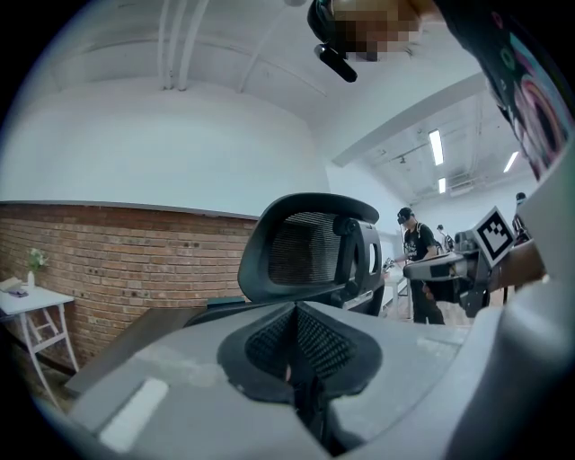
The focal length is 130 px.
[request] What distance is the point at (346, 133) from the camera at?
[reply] Around 1.104 metres
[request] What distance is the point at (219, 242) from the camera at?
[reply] Around 0.895 metres
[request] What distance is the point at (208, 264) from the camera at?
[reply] Around 0.833 metres
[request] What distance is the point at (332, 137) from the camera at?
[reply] Around 1.253 metres
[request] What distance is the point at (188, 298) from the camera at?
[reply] Around 0.716 metres
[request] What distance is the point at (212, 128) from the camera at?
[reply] Around 0.900 metres
